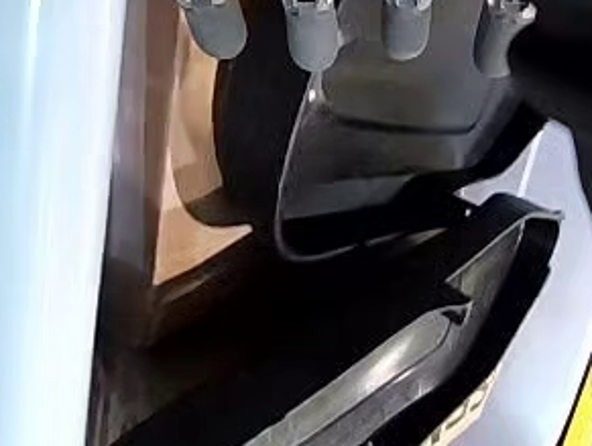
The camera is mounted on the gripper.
Operator: what depth is point (19, 298) at
Report lengths in m. Digits only.
Robot: 0.148
Operator: I'd like the distance from the camera to point (74, 182). Report lengths in m. Digits only.
Robot: 0.142
Operator: distance from camera to point (348, 115) (m)? Digits only.
Robot: 0.345
Operator: From the camera, how far is point (462, 444) (m)? Digits only.
Robot: 0.506
Operator: What's the camera depth reading for point (102, 104) (m)? Digits only.
Robot: 0.138
Operator: Depth reading at point (84, 92) (m)? Digits only.
Robot: 0.134
Operator: distance camera point (45, 229)
Report lengths in m. Digits only.
Robot: 0.142
